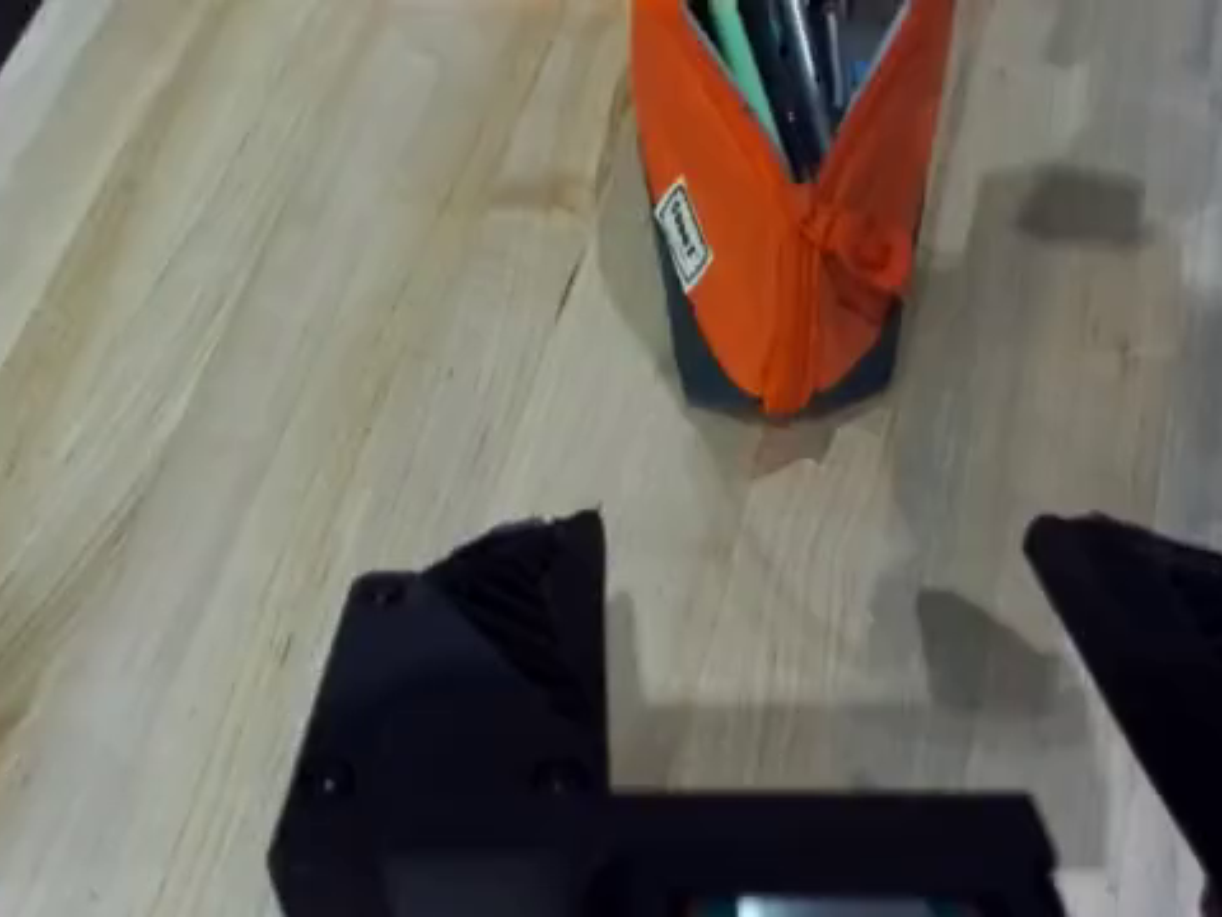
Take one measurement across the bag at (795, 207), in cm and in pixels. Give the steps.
Physical span ~ 9.3 cm
Edge pixels: (655, 207), (920, 207)
Apparent span = 920 - 655 = 265 px
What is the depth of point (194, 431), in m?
0.38
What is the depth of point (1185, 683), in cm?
16.5
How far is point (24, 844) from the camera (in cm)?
32.7
